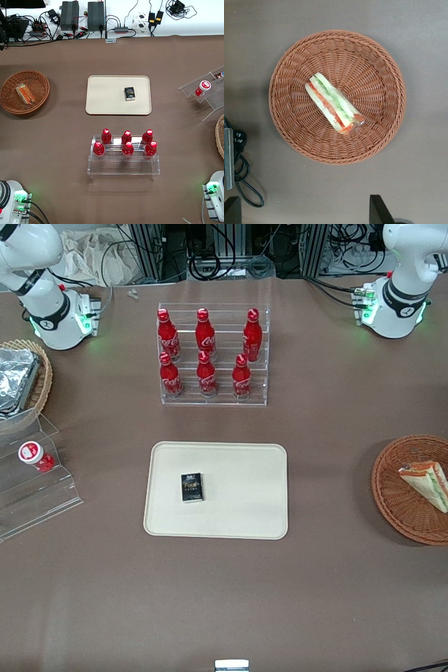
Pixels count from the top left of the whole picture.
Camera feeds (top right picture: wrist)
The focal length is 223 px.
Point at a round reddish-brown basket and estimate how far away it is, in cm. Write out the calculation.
Pixel: (381, 74)
Endpoints: (271, 115), (402, 79)
Size in pixels = √((402 - 271)² + (115 - 79)²) = 136 px
Actual size ≈ 29.2 cm
Distance = focal length · actual size / size in pixels = 223 · 29.2 / 136 = 47.9 cm
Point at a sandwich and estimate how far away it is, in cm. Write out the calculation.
Pixel: (334, 104)
Endpoints: (323, 113), (342, 94)
Size in pixels = √((342 - 323)² + (113 - 94)²) = 27 px
Actual size ≈ 5.4 cm
Distance = focal length · actual size / size in pixels = 223 · 5.4 / 27 = 44.6 cm
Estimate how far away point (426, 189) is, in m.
0.580
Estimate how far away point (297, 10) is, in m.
0.483
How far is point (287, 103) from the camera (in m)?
0.518
